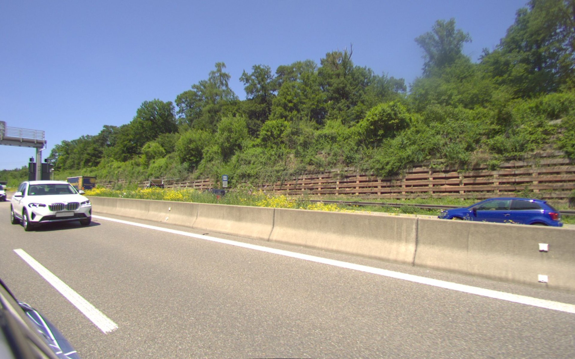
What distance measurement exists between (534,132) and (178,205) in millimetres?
26274

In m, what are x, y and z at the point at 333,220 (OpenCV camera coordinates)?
(1.10, 0.88, 6.45)

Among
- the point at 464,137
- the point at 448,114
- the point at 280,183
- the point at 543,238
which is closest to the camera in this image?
the point at 543,238

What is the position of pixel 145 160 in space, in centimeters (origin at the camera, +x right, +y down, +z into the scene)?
(-2983, -383, 6481)

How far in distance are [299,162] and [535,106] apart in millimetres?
22943

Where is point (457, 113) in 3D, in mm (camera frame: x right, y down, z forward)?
(15755, -5702, 26934)

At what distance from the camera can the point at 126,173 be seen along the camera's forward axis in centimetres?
7349

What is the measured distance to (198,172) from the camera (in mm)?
52379

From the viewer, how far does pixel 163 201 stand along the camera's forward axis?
11.5 metres

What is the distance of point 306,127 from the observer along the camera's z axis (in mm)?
37521

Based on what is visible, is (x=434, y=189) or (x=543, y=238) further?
(x=434, y=189)

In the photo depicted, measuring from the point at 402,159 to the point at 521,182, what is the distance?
357 inches

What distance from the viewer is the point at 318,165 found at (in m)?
35.1

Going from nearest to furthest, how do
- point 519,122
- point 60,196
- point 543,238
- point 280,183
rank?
point 543,238 → point 60,196 → point 519,122 → point 280,183

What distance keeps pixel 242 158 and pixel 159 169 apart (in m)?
25.6

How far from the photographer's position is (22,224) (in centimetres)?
1097

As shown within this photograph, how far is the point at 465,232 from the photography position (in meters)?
4.77

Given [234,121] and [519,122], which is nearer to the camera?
[519,122]

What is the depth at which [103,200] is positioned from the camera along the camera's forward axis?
15.7m

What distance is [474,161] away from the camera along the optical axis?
2450 cm

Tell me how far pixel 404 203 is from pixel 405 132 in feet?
29.2

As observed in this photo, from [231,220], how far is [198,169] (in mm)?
45688

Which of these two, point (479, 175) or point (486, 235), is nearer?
point (486, 235)
